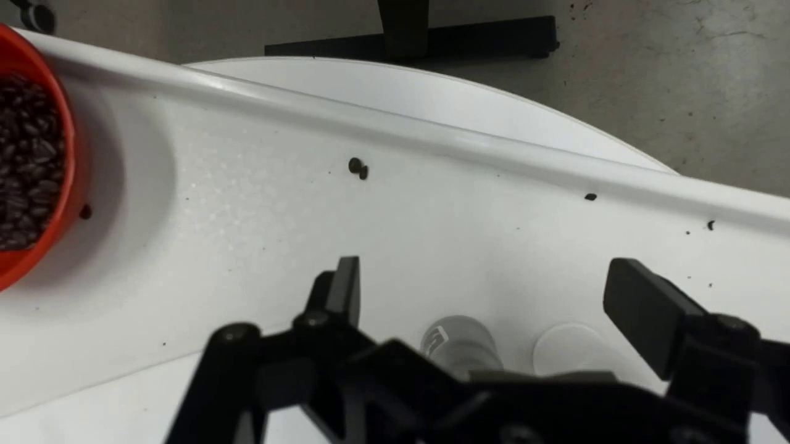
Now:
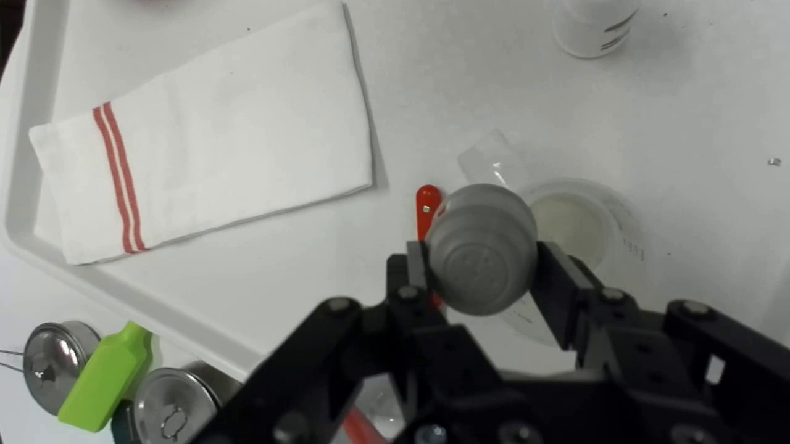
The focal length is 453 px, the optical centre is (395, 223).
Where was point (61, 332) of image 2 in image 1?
out of view
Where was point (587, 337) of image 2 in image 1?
on the gripper
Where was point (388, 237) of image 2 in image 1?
out of view
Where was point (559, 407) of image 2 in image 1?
on the gripper
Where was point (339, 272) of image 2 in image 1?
out of view
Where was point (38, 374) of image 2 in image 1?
out of view
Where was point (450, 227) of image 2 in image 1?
moved
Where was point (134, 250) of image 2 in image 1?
out of view
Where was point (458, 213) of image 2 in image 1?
moved
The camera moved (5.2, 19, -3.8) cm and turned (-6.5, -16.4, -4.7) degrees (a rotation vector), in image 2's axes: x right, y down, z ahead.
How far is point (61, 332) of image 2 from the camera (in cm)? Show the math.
In image 1: out of view, so can't triangulate
Depth by eye ≈ 44.7 cm
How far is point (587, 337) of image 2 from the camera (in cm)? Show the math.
In image 1: it moves with the camera, so can't triangulate
Depth by eye ≈ 12.5 cm
